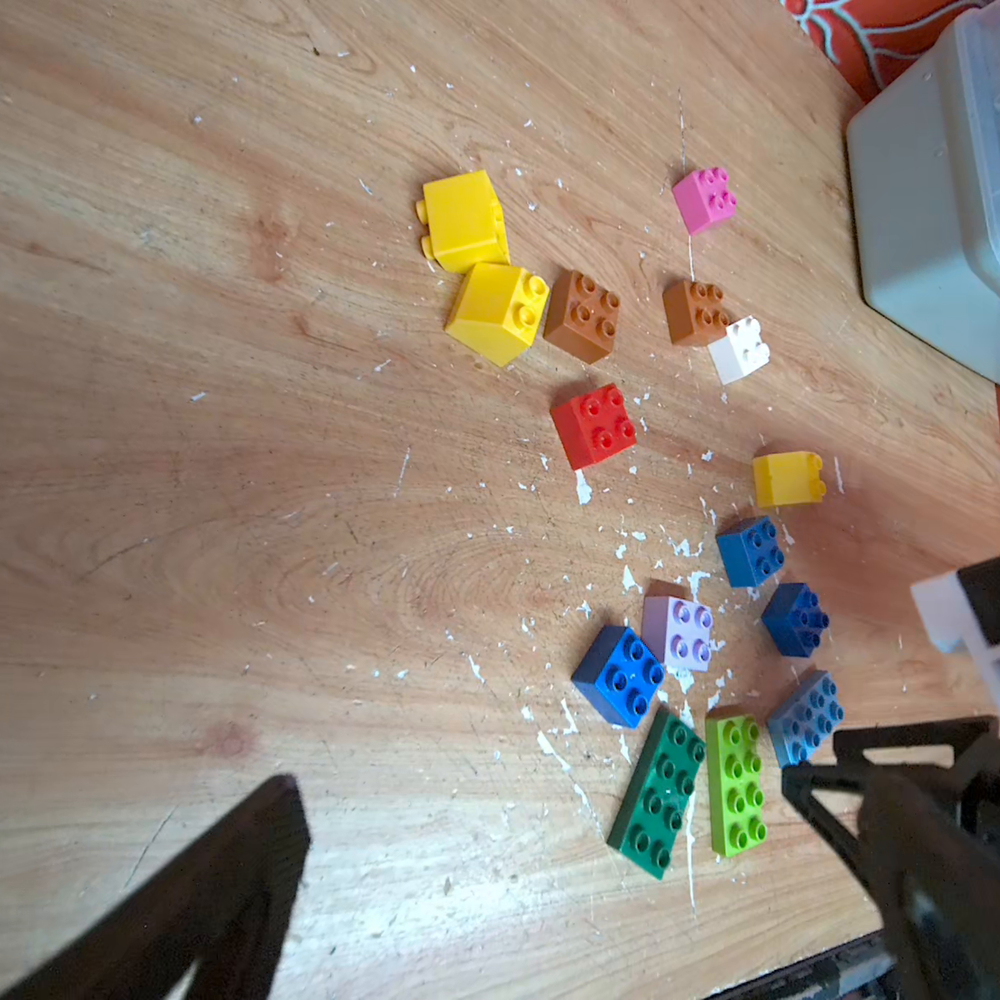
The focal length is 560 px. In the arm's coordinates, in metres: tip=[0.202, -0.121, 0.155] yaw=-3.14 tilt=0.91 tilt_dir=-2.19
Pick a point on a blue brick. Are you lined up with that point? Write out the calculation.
Blue brick: at (622, 675)
Spot straight below the gripper: (345, 705)
Error right in the picture ~ 0.117 m
Error up in the picture ~ 0.006 m
Picture right, in the arm's axes = (cos(yaw), sin(yaw)) = (cos(-3.14), sin(-3.14)) = (-1.000, -0.002)
Picture up, in the arm's axes = (-sin(yaw), cos(yaw)) = (0.002, -1.000)
Move = error right * picture right + error up * picture up = 0.117 * (-1.000, -0.002) + 0.006 * (0.002, -1.000) = (-0.117, -0.006) m
Goal = tip + move = (0.202, -0.121) + (-0.117, -0.006) = (0.085, -0.127) m
Distance to move = sqrt((-0.117)**2 + (-0.006)**2) = 0.117 m
Lined up (within 0.02 m)? 0.117 >= 0.02, so no
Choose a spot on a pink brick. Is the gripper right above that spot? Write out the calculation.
Pink brick: at (705, 199)
Spot straight below the gripper: (345, 705)
Error right in the picture ~ 0.192 m
Error up in the picture ~ 0.277 m
Picture right, in the arm's axes = (cos(yaw), sin(yaw)) = (cos(-3.14), sin(-3.14)) = (-1.000, -0.002)
Picture up, in the arm's axes = (-sin(yaw), cos(yaw)) = (0.002, -1.000)
Move = error right * picture right + error up * picture up = 0.192 * (-1.000, -0.002) + 0.277 * (0.002, -1.000) = (-0.191, -0.277) m
Goal = tip + move = (0.202, -0.121) + (-0.191, -0.277) = (0.011, -0.398) m
Distance to move = sqrt((-0.191)**2 + (-0.277)**2) = 0.336 m
Lined up (within 0.02 m)? 0.336 >= 0.02, so no
